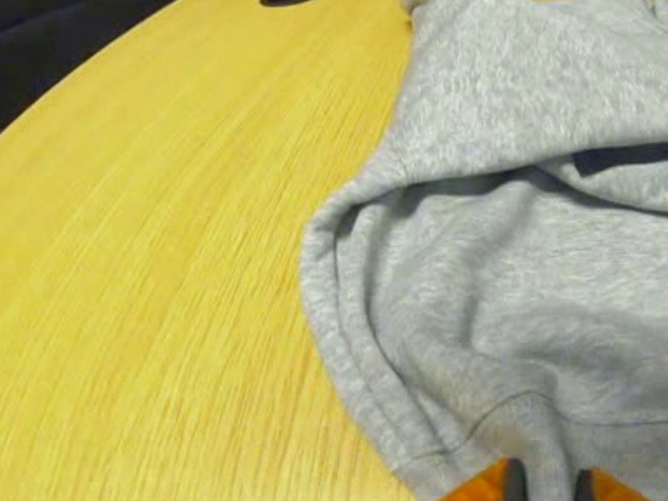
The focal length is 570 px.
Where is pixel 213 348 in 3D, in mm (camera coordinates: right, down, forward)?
(-44, 37, 189)

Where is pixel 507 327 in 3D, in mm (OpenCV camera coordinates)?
(54, 28, 167)

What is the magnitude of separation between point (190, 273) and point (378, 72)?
7.27 inches

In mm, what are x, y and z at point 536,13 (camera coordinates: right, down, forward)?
(92, -138, 245)

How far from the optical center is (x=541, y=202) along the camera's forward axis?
0.21 m

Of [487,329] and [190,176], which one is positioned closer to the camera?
[487,329]

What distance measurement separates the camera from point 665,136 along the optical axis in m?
0.19

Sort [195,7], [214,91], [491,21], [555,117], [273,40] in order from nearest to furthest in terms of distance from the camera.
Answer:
[555,117]
[491,21]
[214,91]
[273,40]
[195,7]

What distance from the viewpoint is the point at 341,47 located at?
358mm

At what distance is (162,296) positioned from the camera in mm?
211

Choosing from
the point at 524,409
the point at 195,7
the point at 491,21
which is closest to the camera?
the point at 524,409

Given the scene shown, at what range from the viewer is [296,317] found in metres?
0.19

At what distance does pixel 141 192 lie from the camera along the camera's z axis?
264 mm

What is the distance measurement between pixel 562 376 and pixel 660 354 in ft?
0.11

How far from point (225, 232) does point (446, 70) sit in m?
0.12

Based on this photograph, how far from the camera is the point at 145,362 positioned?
0.19 meters

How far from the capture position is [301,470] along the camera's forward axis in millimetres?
152

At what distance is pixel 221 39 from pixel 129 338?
29.5cm

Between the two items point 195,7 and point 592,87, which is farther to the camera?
point 195,7

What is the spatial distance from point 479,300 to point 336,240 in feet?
0.20

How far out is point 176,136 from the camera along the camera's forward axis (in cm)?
29.8

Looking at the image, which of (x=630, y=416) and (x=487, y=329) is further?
(x=487, y=329)

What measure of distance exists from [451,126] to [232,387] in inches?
5.50
